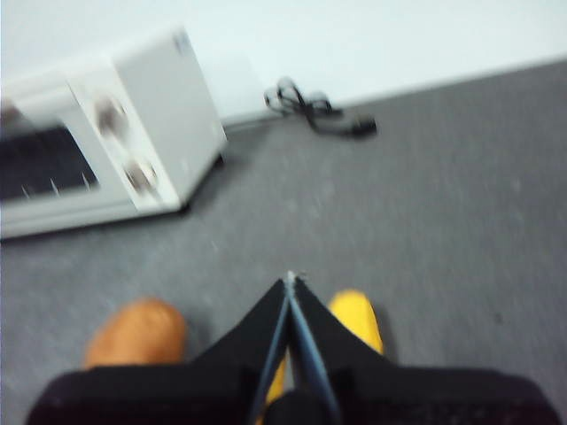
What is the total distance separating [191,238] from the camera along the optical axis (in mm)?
486

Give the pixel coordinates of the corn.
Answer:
(355,323)

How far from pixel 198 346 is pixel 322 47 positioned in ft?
1.848

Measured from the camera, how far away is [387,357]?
0.277 m

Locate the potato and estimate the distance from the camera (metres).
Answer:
(138,333), 0.290 metres

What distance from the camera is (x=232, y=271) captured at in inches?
16.08

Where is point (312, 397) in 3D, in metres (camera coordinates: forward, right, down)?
(0.084, 0.005, 0.039)

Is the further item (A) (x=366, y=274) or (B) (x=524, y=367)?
(A) (x=366, y=274)

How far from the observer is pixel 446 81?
706mm

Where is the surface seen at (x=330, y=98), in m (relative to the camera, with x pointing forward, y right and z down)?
(0.757, 0.076, -0.213)

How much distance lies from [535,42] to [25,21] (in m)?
0.910

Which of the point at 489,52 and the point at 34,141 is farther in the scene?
the point at 489,52

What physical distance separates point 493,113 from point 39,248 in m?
0.668

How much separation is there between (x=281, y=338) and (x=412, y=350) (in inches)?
7.85

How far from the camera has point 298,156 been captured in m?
0.614

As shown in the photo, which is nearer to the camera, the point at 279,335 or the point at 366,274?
the point at 279,335

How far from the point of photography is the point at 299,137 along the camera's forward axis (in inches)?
26.75

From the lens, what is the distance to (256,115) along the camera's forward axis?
31.28 inches

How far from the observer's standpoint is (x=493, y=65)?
67.9 cm
